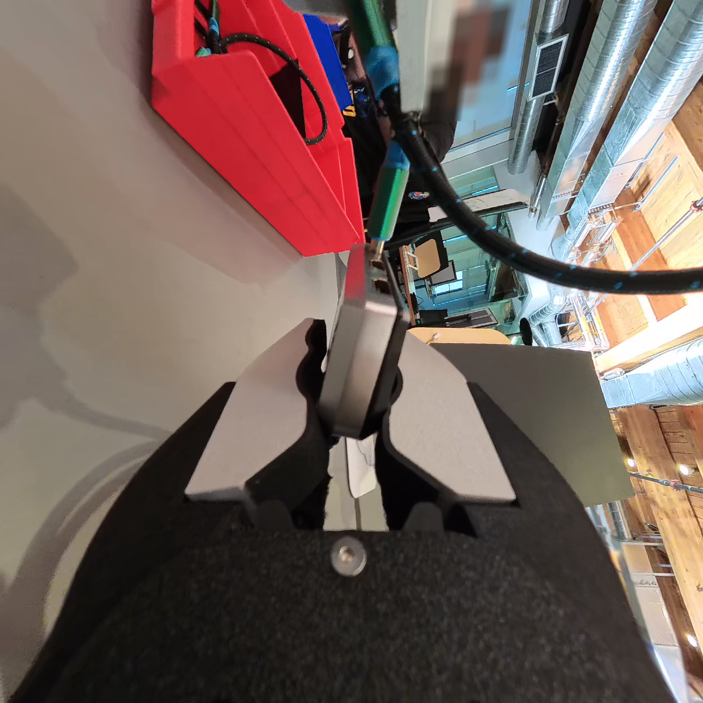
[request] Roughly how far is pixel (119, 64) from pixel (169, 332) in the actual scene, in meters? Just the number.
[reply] 0.205
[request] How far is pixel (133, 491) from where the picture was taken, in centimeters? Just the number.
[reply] 6.2
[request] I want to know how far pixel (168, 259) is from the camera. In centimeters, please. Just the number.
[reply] 23.2
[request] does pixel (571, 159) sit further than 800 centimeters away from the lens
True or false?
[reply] false
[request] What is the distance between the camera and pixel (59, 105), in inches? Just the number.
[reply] 7.0
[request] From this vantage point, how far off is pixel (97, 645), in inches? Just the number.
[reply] 1.6
